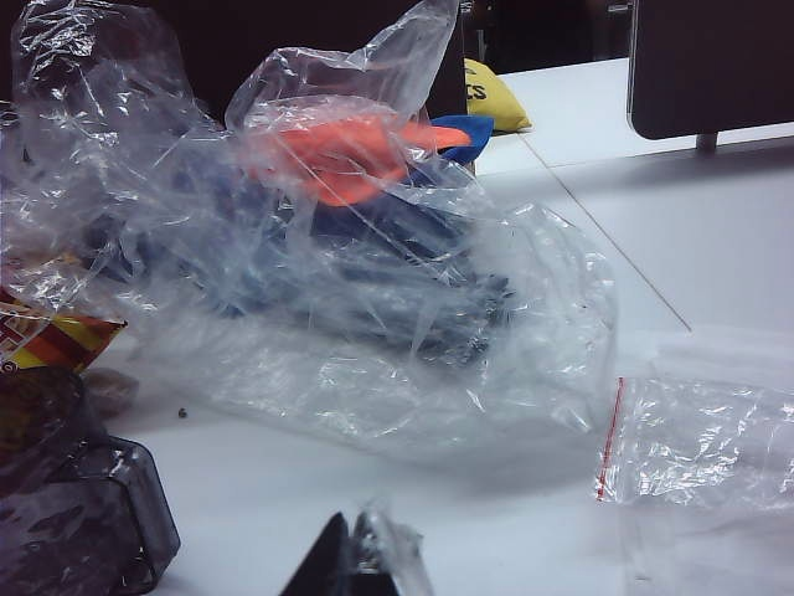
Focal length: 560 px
range to the cup from gripper tips: 19 centimetres.
